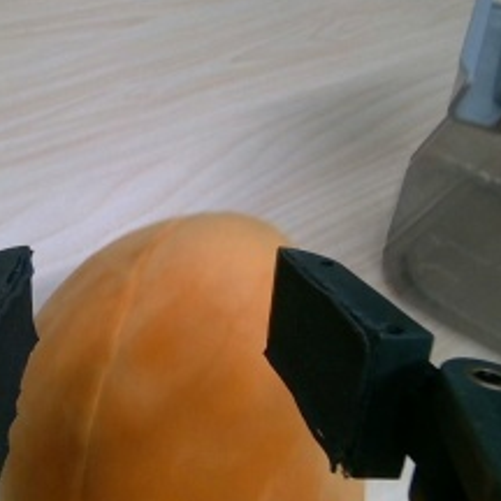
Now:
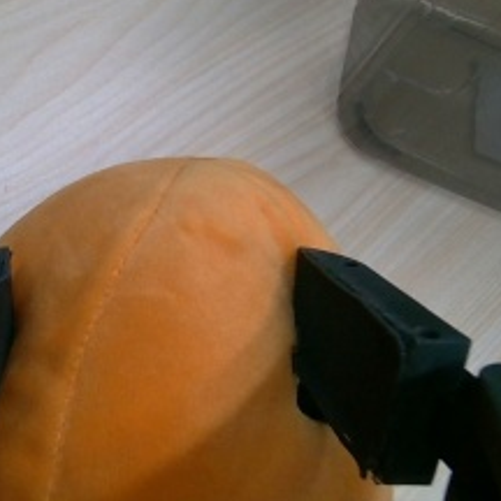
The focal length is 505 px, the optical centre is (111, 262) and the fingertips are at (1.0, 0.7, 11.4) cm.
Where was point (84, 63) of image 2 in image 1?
[162, 194]
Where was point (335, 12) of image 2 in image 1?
[389, 170]
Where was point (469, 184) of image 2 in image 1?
out of view
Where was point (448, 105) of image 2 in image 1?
[492, 268]
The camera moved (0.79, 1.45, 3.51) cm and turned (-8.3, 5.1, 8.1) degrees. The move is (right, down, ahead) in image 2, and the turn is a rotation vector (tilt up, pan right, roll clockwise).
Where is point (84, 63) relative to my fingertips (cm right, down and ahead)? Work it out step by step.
In image 1: (162, 194)
Lens distortion: small
Without the rotation = (162, 194) rotated by (8.3, -5.1, -8.1) degrees = (102, 115)
Parallax in y = 115 - 63 = 52 px
Pixels from centre = 115 - 262 = -147 px
Depth = (focal length * move down - pixels from centre * move ahead) / parallax = (505 * 1.45 - (-147) * 3.51) / 52 = (732.25 - (-515.97)) / 52 = 1248.22 / 52 = 24.0 cm
Right of the camera = (x - centre x) * depth / focal length = (84 - 111) * 24.0 / 505 = -1.3 cm
Down from the camera = (y - centre y) * depth / focal length = (63 - 262) * 24.0 / 505 = -9.5 cm
Offset = (right, down, depth) - fingertips = (-1.3, -9.5, 24.0) - (1.0, 0.7, 11.4) = (-2.3, -10.2, 12.6) cm
Between the fingers? no
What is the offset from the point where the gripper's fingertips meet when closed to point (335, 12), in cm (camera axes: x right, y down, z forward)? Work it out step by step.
In image 1: (389, 170)
Lens distortion: small
Without the rotation = (389, 170) rotated by (8.3, -5.1, -8.1) degrees = (323, 62)
Parallax in y = 62 - 12 = 50 px
Pixels from centre = 62 - 262 = -200 px
Depth = (focal length * move down - pixels from centre * move ahead) / parallax = (505 * 1.45 - (-200) * 3.51) / 50 = (732.25 - (-702)) / 50 = 1434.25 / 50 = 28.7 cm
Right of the camera ≈ 12.8 cm
Down from the camera ≈ -14.3 cm
Offset = (right, down, depth) - fingertips = (12.8, -14.3, 28.7) - (1.0, 0.7, 11.4) = (11.8, -15.0, 17.3) cm
Between the fingers? no
